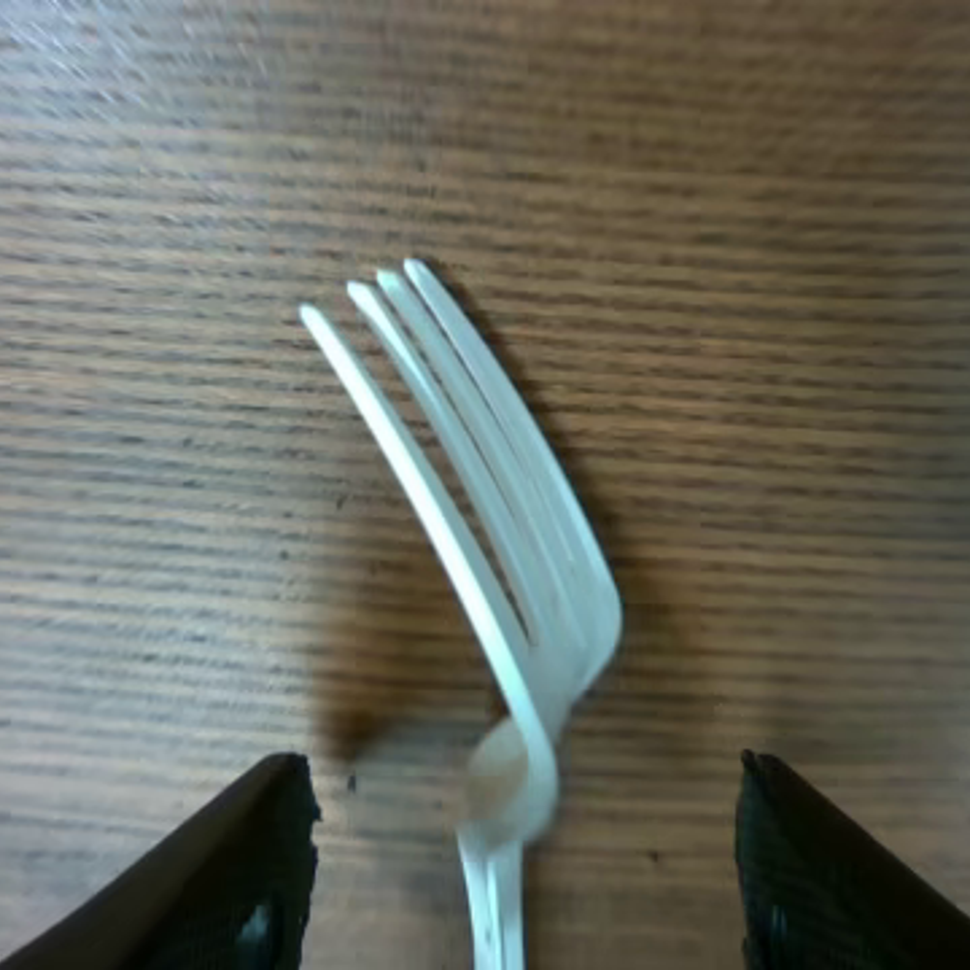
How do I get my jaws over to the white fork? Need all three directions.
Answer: Right 0.3 cm, up 1.7 cm and forward 0.8 cm
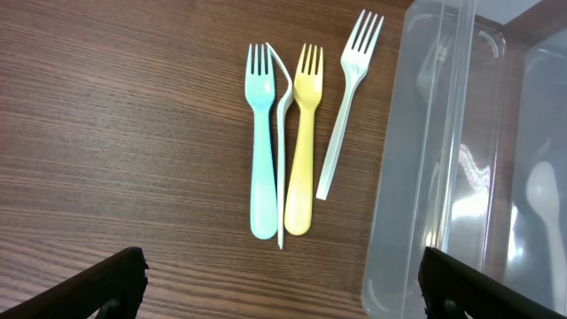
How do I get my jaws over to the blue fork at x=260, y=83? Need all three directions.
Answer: Left 1.9 cm, up 2.4 cm and forward 17.3 cm
